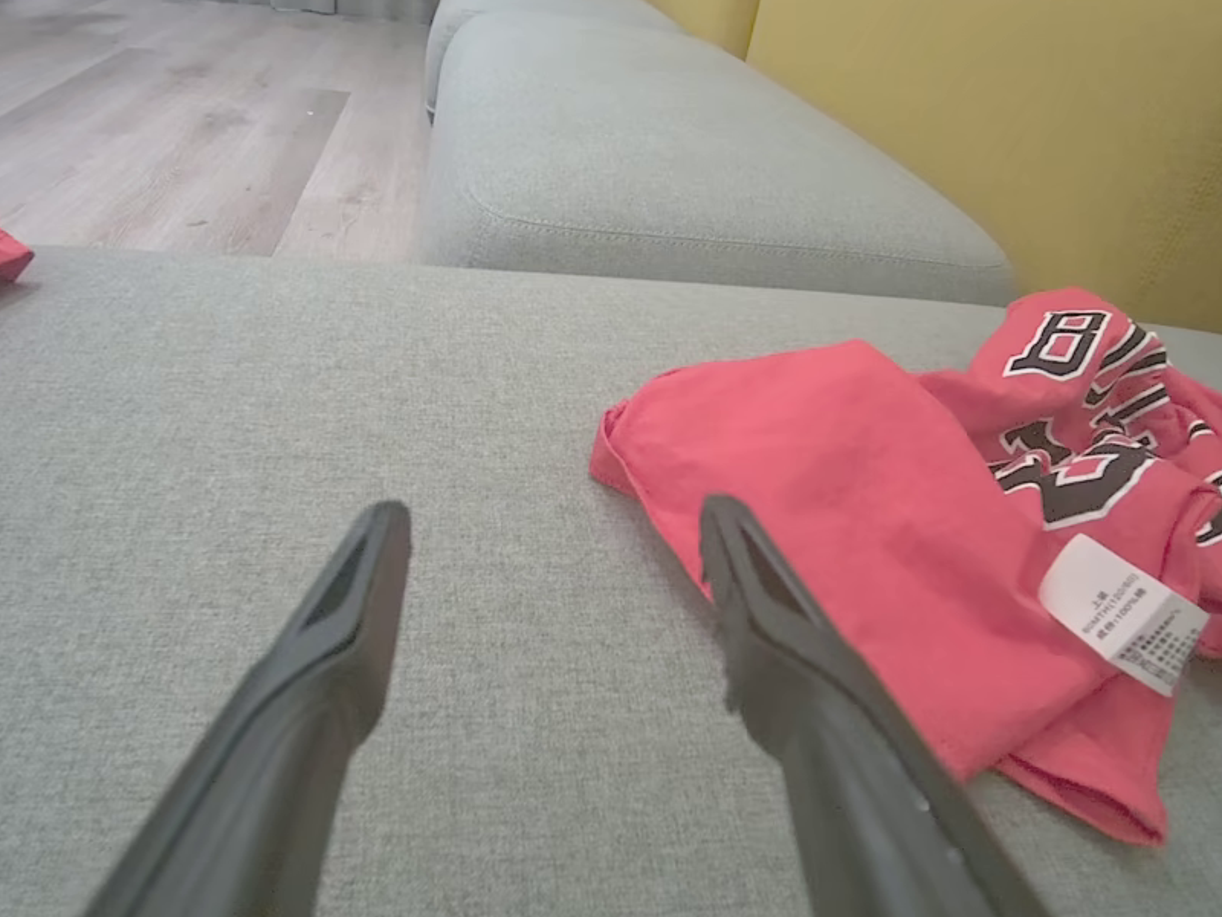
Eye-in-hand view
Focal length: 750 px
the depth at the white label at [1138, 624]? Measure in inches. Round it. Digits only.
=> 8
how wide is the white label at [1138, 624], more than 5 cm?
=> Nope
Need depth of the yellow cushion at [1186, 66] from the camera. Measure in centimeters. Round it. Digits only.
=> 61
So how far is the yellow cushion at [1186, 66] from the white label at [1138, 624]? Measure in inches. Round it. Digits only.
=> 27
